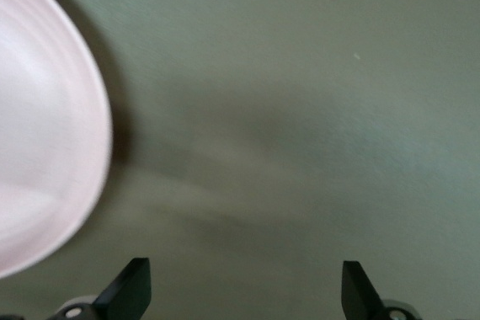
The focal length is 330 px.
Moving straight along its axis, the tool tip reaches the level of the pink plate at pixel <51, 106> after 3.3 centimetres.
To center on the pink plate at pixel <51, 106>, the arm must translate left.
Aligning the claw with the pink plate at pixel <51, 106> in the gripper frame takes 11.6 centimetres to the left and 8.9 centimetres up.
